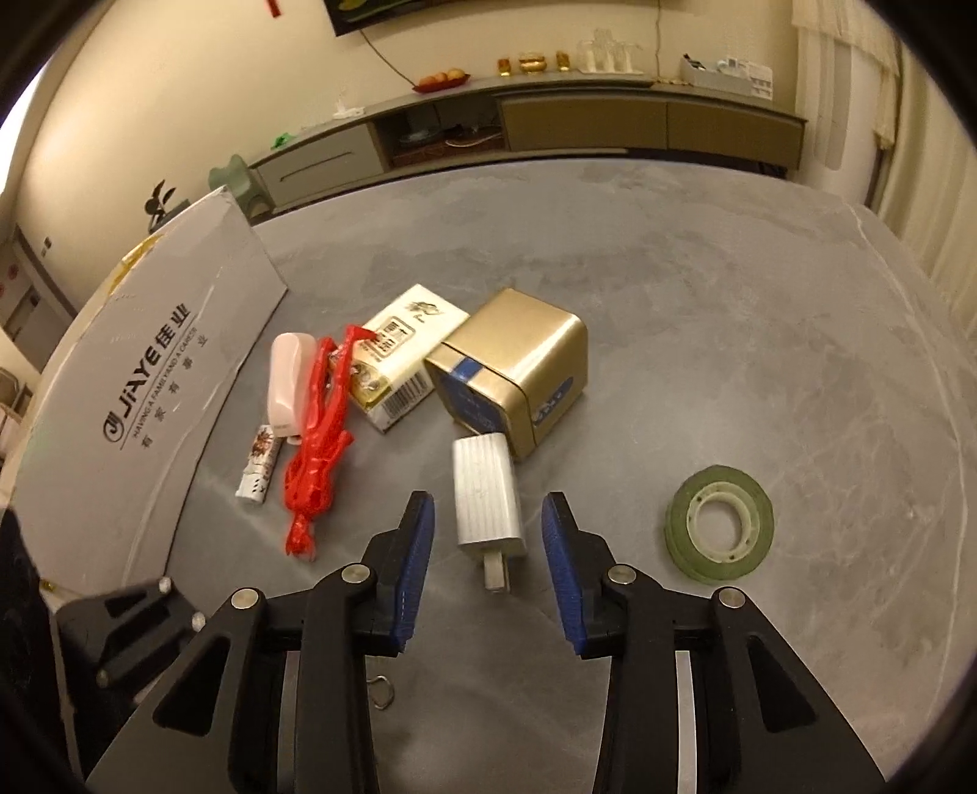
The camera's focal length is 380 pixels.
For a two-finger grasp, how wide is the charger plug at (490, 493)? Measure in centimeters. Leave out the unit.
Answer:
2.2
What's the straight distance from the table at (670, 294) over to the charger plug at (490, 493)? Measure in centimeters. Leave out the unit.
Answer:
17.0
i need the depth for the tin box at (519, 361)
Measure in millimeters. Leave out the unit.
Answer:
138
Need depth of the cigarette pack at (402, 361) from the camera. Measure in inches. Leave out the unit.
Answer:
7.1
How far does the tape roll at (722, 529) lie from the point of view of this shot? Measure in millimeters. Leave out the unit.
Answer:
128
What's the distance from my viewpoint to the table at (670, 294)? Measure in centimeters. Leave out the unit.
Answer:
20.7
